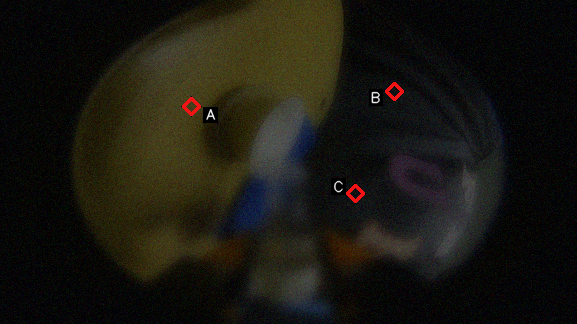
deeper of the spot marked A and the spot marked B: The spot marked B
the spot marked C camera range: 44.6 centimeters
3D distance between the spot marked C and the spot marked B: 50.9 centimeters
